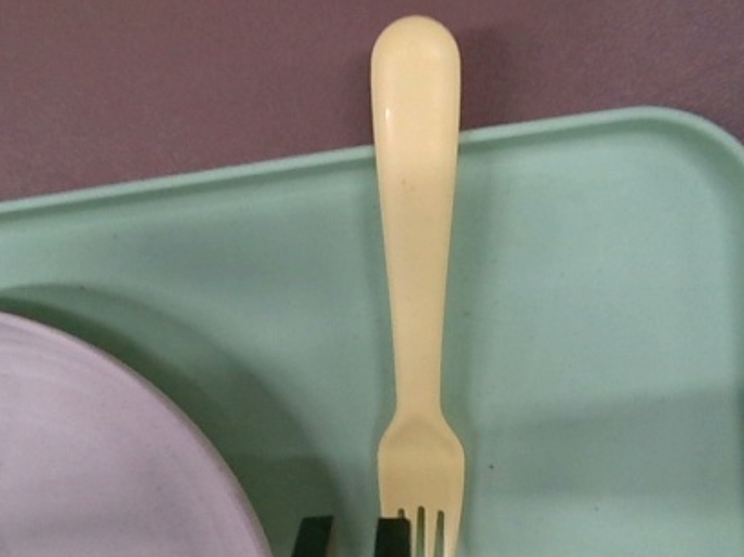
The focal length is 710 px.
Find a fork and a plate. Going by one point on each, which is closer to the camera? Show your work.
Fork: at (417, 53), depth ≈ 16.6 cm
Plate: at (77, 508), depth ≈ 22.5 cm
Depths: 16.6 < 22.5
Answer: fork
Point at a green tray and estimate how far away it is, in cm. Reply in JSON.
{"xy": [613, 399], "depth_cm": 19.7}
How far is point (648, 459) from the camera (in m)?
0.199
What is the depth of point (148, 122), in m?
0.204
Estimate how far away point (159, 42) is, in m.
0.200
